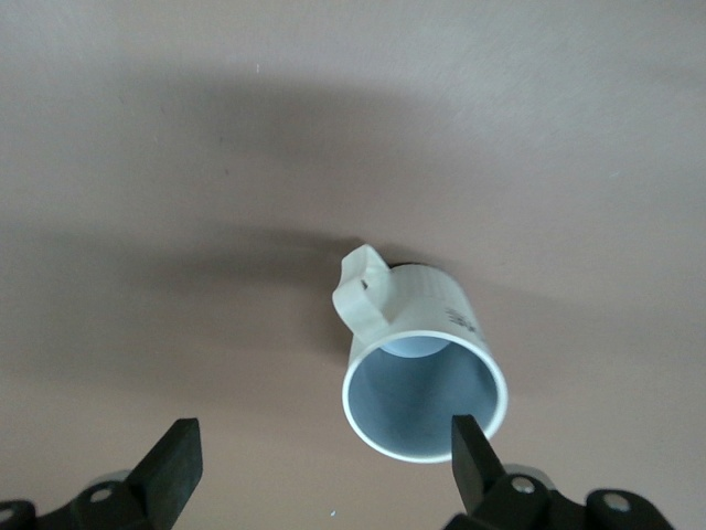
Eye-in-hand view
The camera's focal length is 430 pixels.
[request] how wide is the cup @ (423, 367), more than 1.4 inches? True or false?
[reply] true
